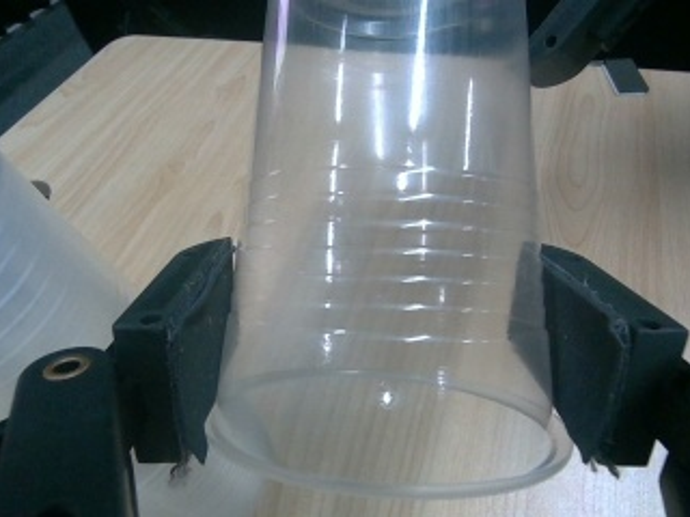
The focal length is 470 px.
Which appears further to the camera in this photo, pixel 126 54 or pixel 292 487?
pixel 126 54

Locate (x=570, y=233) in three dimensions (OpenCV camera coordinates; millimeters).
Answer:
(134, -15, 281)

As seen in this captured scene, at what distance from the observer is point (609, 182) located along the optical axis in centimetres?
30.4

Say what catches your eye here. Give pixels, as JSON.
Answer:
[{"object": "clear plastic cup", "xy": [393, 248]}]

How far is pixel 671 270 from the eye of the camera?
26.0cm

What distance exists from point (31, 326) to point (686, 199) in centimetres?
34.1

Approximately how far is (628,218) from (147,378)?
297 millimetres

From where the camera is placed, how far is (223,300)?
0.295ft

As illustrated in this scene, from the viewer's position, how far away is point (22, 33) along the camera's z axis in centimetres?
198.4

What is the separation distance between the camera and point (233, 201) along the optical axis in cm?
32.5

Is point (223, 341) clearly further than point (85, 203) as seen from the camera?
No

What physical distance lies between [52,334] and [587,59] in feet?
0.51

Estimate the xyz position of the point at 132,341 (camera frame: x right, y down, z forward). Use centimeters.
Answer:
(-3.2, 1.2, 6.9)

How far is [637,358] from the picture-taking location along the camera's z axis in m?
0.07

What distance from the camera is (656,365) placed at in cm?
6.9

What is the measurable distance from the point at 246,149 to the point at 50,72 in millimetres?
1836

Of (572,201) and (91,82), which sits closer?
(572,201)

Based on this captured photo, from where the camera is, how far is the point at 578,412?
80 millimetres
